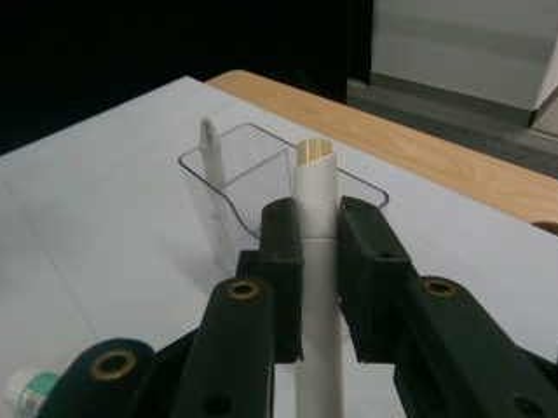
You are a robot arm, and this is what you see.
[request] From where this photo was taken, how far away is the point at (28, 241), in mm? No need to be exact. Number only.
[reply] 363
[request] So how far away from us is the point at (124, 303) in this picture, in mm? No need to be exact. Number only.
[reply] 294
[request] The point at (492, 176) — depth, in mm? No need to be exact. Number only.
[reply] 376
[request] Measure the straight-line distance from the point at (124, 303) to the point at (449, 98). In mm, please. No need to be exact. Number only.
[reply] 1733
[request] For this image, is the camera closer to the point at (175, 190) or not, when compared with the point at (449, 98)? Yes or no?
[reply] yes
